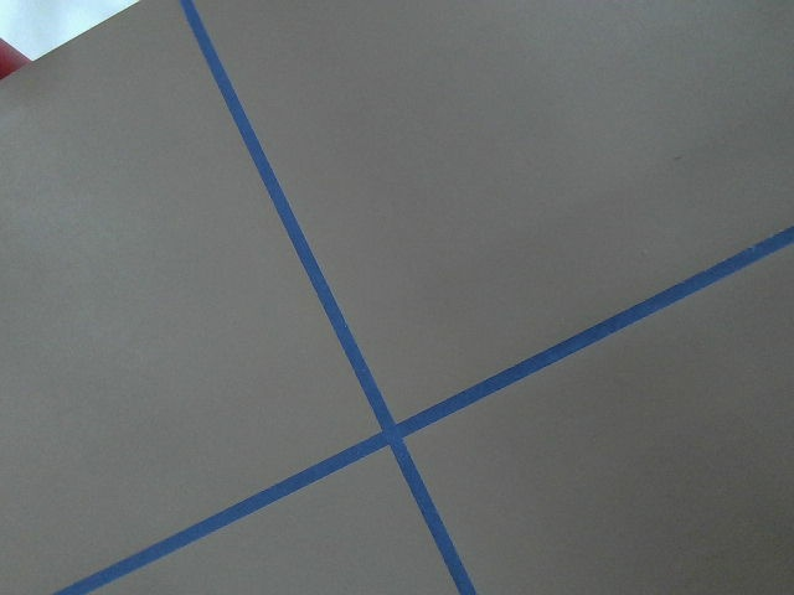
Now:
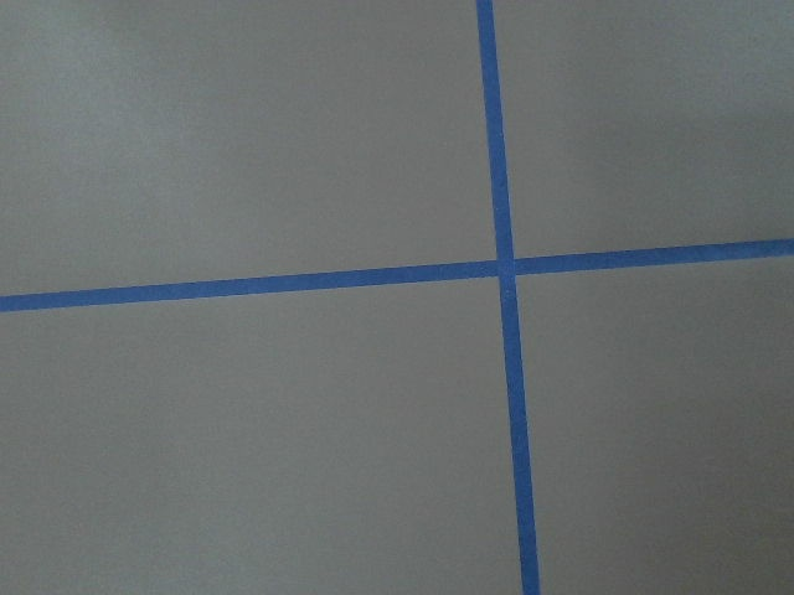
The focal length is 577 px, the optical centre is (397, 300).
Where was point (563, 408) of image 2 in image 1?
[487, 534]
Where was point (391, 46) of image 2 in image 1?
[232, 287]
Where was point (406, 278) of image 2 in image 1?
[316, 474]
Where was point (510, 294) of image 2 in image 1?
[405, 454]
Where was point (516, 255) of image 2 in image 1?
[396, 420]
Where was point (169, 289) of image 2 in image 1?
[127, 562]
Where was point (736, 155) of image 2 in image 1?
[537, 267]
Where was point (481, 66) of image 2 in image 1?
[309, 275]
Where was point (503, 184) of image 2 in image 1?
[363, 364]
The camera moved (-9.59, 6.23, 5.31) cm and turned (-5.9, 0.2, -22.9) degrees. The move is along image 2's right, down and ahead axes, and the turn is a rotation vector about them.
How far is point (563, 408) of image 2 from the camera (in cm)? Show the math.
Same point in image 1: (487, 534)
Lens distortion: small
Without the rotation = (487, 534) rotated by (5.9, -0.2, 22.9) degrees = (399, 484)
Disparity in x = 399 − 563 = -164 px
Pixels from centre = 399 − 397 = 2 px
Depth = (focal length × move right − pixels from centre × move ahead) ÷ disparity = (577 × (-9.59) − 2 × 5.31) ÷ (-164) = (-5533.43 − 10.62) ÷ (-164) = -5544.05 ÷ (-164) = 33.8 cm
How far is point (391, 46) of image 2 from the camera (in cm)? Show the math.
Same point in image 1: (232, 287)
Lens distortion: small
Without the rotation = (232, 287) rotated by (5.9, -0.2, 22.9) degrees = (258, 164)
Disparity in x = 258 − 391 = -133 px
Pixels from centre = 258 − 397 = -139 px
Depth = (focal length × move right − pixels from centre × move ahead) ÷ disparity = (577 × (-9.59) − (-139) × 5.31) ÷ (-133) = (-5533.43 − (-738.09)) ÷ (-133) = -4795.34 ÷ (-133) = 36.1 cm
